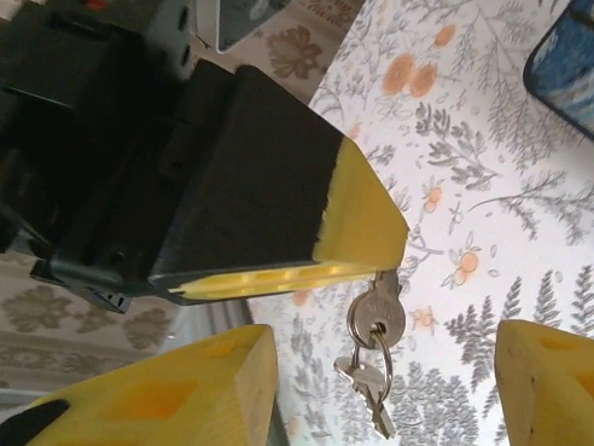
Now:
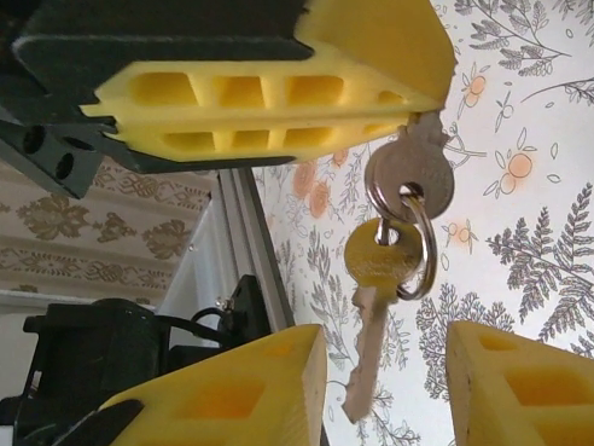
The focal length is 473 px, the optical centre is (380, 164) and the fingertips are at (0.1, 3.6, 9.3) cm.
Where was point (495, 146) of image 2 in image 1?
[450, 246]
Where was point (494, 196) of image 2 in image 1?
[449, 287]
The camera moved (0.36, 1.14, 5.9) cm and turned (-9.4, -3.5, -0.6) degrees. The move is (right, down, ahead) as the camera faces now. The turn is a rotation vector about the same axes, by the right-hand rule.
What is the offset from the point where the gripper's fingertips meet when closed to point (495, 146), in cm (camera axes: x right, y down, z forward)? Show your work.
In image 1: (450, 246)
Lens distortion: small
Without the rotation = (450, 246) rotated by (9.4, 3.5, 0.6) degrees = (478, 169)
Disparity in y = 169 − 146 = 23 px
Pixels from centre = 169 − 164 = 5 px
Depth = (focal length × move down − pixels from centre × move ahead) ÷ disparity = (473 × 1.14 − 5 × 5.9) ÷ 23 = (539.22 − 29.5) ÷ 23 = 509.72 ÷ 23 = 22.2 cm
Right of the camera = (x − centre x) × depth ÷ focal length = (495 − 380) × 22.2 ÷ 473 = 5.4 cm
Down from the camera = (y − centre y) × depth ÷ focal length = (146 − 164) × 22.2 ÷ 473 = -0.8 cm
Offset = (right, down, depth) − fingertips = (5.4, -0.8, 22.2) − (0.1, 3.6, 9.3) = (5.3, -4.4, 12.9) cm
Between the fingers? no
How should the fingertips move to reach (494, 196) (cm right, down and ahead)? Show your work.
In image 1: (449, 287)
Lens distortion: small
Without the rotation = (449, 287) rotated by (9.4, 3.5, 0.6) degrees = (476, 209)
Disparity in x = 476 − 494 = -18 px
Pixels from centre = 476 − 380 = 96 px
Depth = (focal length × move right − pixels from centre × move ahead) ÷ disparity = (473 × 0.36 − 96 × 5.9) ÷ (-18) = (170.28 − 566.4) ÷ (-18) = -396.12 ÷ (-18) = 22.0 cm
Right of the camera = (x − centre x) × depth ÷ focal length = (494 − 380) × 22.0 ÷ 473 = 5.3 cm
Down from the camera = (y − centre y) × depth ÷ focal length = (196 − 164) × 22.0 ÷ 473 = 1.5 cm
Offset = (right, down, depth) − fingertips = (5.3, 1.5, 22.0) − (0.1, 3.6, 9.3) = (5.2, -2.1, 12.7) cm
Between the fingers? no
